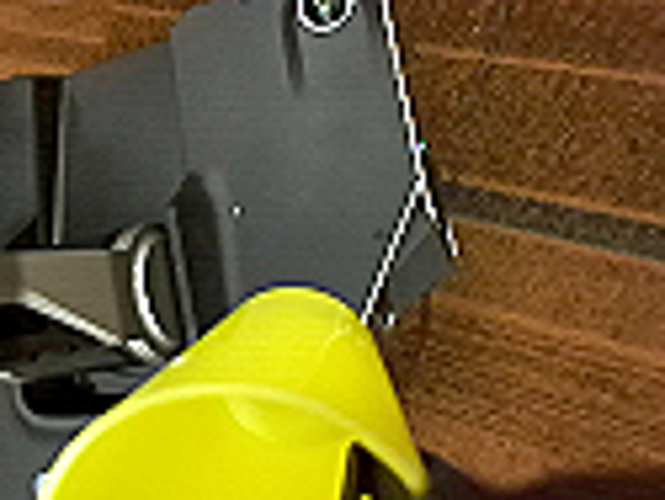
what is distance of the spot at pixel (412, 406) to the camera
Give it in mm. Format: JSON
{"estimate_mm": 713}

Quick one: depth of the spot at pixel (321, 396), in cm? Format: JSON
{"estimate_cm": 10.6}

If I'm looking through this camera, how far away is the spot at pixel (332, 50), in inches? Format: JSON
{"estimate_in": 17.9}

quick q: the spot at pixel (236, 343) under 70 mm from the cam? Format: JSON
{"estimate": false}

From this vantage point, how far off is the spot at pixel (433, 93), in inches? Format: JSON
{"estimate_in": 27.8}

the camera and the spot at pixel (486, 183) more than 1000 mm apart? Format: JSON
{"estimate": false}

